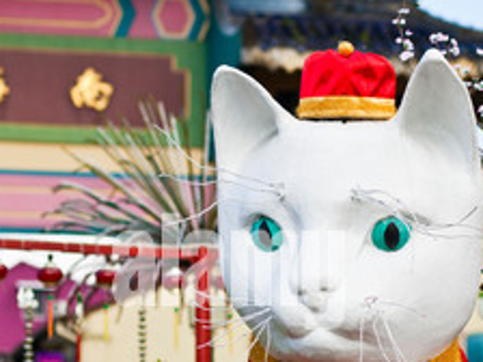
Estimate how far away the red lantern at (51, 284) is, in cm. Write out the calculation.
Edges: (51, 254), (48, 337)
Actual size ≈ 33.5 cm
Size in pixels = √((51 − 48)² + (337 − 254)²) = 83 px
Focal length ≈ 1370 px
Distance from the camera = focal length × actual size ÷ size in pixels = 1370 × 33.5 ÷ 83 = 553.0 cm
